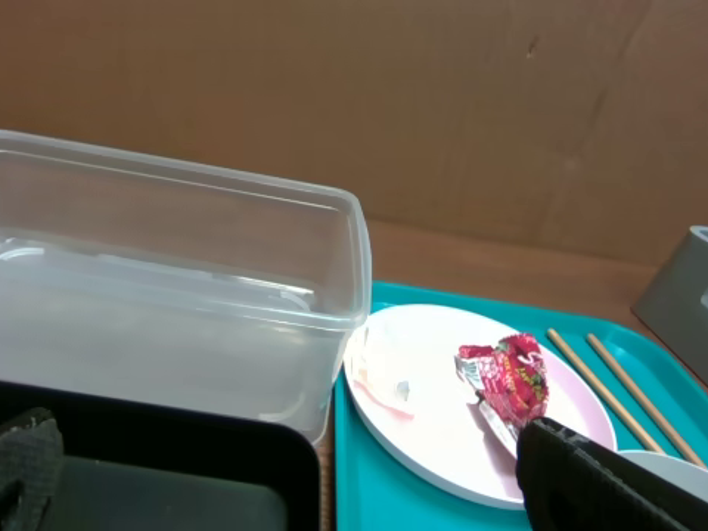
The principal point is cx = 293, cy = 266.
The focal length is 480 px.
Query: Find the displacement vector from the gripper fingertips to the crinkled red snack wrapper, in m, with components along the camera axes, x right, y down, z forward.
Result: (0.150, 0.039, 0.246)
